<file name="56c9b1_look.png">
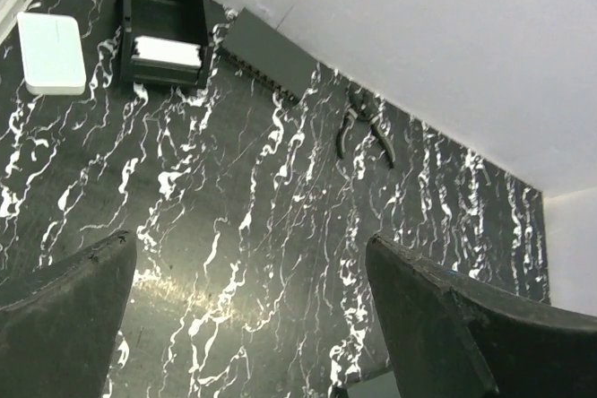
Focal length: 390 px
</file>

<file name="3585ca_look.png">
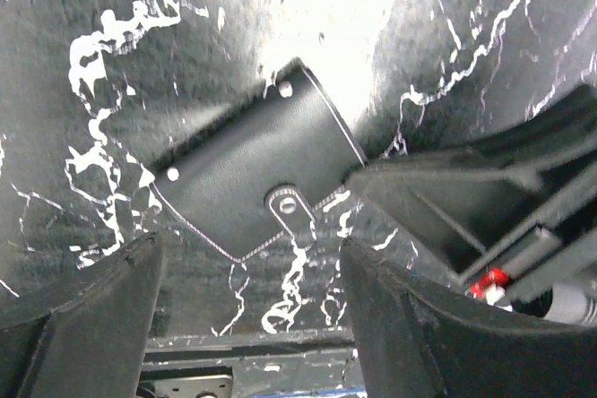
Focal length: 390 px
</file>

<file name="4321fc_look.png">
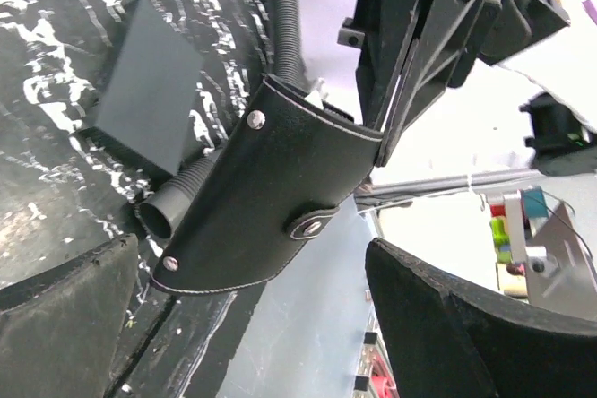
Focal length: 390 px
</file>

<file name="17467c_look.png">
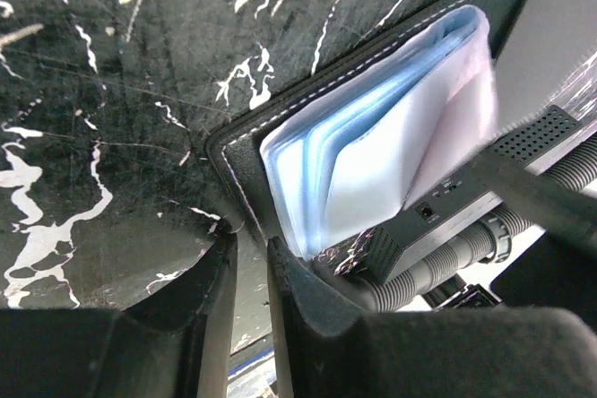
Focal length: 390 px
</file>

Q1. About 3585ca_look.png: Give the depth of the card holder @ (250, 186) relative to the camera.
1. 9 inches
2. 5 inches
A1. 1

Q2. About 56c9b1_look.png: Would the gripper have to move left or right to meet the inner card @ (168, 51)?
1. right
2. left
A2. 2

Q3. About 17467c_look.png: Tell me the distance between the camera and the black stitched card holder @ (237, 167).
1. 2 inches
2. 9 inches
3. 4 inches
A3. 3

